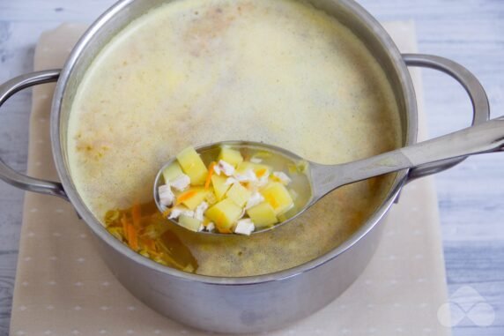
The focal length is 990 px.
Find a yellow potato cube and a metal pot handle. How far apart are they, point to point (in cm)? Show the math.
Yellow potato cube: at (193, 166), depth ≈ 60.2 cm
Metal pot handle: at (469, 88), depth ≈ 59.0 cm
Offset in the image plane ≈ 17.2 cm
Depth offset = 60.2 − 59.0 = 1.2 cm
Distance = √(offset in the image plane² + depth offset²) = √(17.2² + 1.2²) = 17.2 cm
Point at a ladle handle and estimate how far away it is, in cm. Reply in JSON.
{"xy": [412, 155], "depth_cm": 56.4}
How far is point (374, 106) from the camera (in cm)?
64.9
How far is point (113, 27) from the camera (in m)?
0.66
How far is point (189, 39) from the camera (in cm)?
68.1
